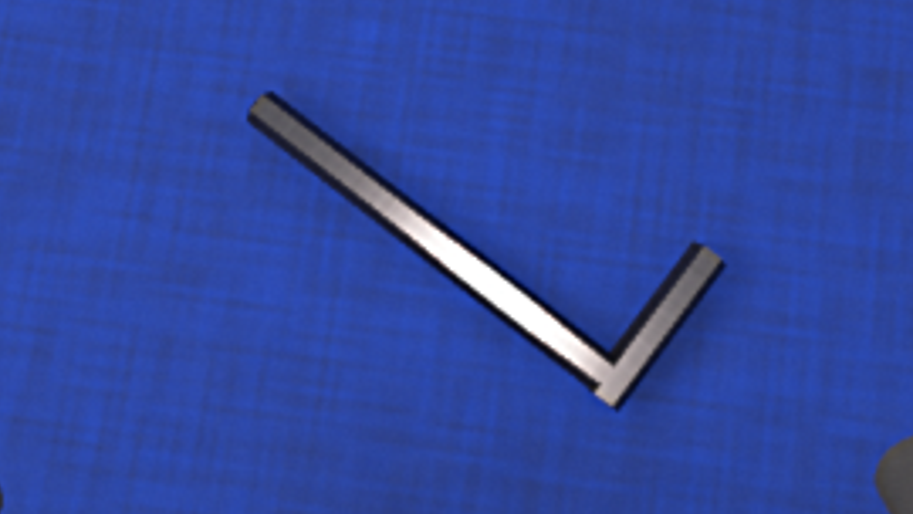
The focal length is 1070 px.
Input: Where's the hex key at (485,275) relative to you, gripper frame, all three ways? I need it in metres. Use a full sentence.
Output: Expressed in the hand's own frame, the displacement to the hex key at (485,275) is 0.007 m right, 0.002 m up and 0.043 m forward.
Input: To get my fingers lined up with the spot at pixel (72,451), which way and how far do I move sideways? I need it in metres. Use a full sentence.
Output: Lining my fingers up with the spot at pixel (72,451) takes a sideways move of 0.057 m left.
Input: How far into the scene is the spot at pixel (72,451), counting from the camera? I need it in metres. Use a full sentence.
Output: From the lens, the spot at pixel (72,451) is about 0.167 m away.
